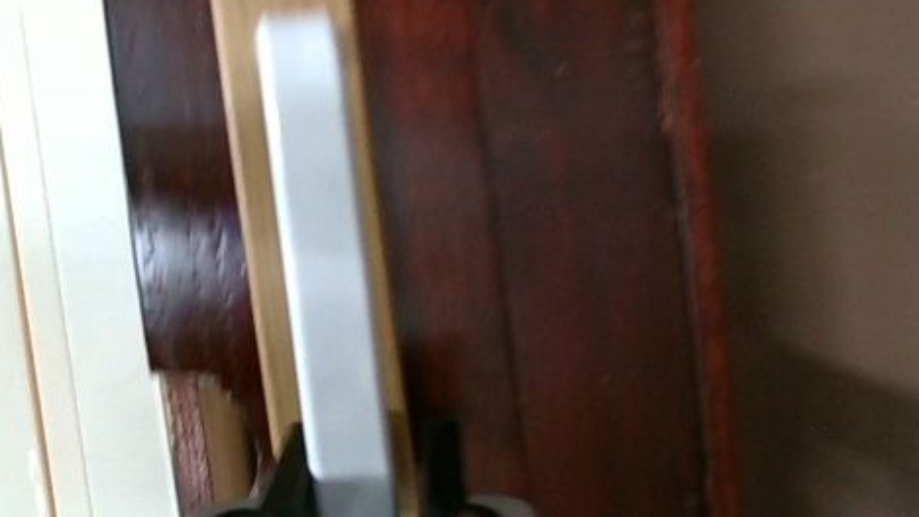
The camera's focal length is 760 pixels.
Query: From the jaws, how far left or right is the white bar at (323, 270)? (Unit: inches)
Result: 0.2 inches to the left
